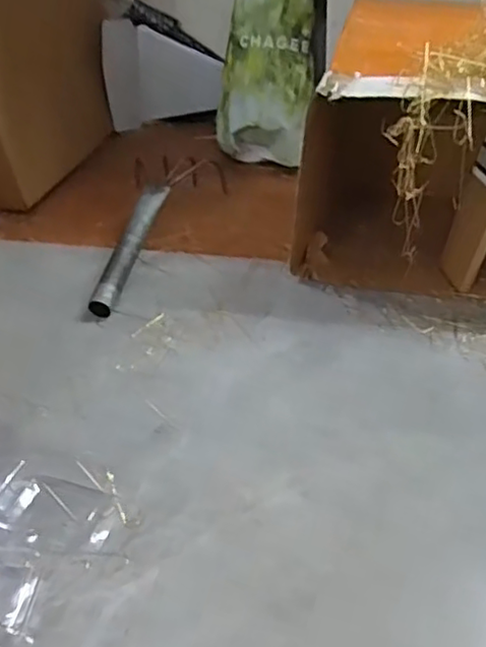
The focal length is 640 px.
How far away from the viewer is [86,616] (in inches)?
15.91

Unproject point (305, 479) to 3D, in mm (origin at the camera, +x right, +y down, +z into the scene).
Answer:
(49, 122, 484)

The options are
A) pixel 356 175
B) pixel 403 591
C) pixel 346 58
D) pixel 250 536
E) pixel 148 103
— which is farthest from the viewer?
pixel 148 103

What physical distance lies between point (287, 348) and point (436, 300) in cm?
17.1

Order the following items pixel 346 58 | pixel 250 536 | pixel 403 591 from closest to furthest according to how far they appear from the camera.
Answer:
pixel 403 591 < pixel 250 536 < pixel 346 58

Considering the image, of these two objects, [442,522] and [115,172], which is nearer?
[442,522]

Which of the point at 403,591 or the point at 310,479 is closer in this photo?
the point at 403,591

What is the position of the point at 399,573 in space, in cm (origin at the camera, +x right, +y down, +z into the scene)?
(10.8, 17.3, 41.7)

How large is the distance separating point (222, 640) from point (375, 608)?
0.103 metres

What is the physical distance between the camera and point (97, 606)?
0.409 metres

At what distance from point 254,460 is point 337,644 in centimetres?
16.5

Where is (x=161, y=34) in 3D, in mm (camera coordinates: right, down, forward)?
(-119, -423, 1027)

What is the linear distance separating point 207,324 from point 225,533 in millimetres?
252

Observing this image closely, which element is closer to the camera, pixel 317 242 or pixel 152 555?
pixel 152 555

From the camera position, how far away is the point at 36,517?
0.463 meters

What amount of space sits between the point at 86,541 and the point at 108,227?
49.7 cm

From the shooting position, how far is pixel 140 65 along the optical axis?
1034 millimetres

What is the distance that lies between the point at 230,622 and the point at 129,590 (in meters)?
0.074

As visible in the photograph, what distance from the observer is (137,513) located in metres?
0.465

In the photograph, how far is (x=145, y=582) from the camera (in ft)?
1.384

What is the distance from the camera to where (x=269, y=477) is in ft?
1.604

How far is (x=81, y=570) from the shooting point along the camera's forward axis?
0.432 metres

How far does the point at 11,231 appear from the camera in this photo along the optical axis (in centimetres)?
84.7
